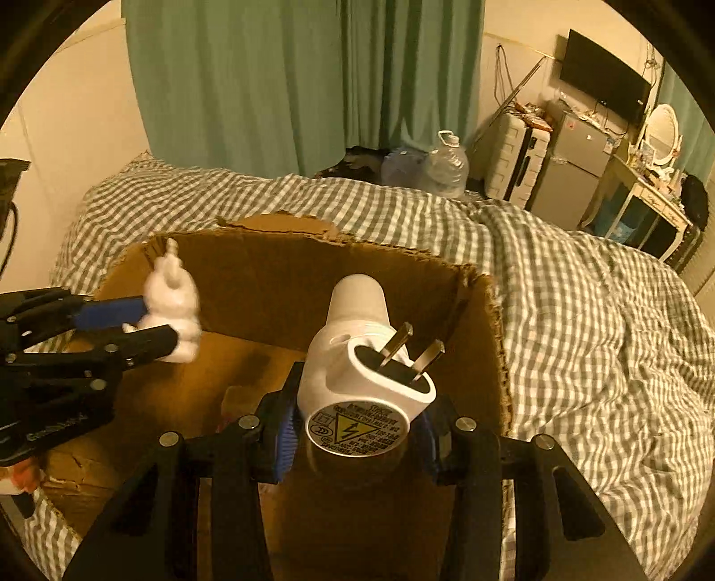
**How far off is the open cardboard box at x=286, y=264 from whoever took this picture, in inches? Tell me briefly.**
The distance from the camera to the open cardboard box at x=286, y=264 is 7.0 inches.

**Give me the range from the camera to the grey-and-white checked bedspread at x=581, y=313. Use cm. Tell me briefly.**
The grey-and-white checked bedspread at x=581, y=313 appears at a camera distance of 25.9 centimetres.

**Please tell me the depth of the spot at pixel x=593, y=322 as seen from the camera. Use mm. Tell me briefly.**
From the lens, the spot at pixel x=593, y=322 is about 257 millimetres away.

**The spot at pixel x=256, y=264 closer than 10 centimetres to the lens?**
No

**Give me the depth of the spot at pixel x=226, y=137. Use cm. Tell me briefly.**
The spot at pixel x=226, y=137 has a depth from the camera of 86.8 centimetres.

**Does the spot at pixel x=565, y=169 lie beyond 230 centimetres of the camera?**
No

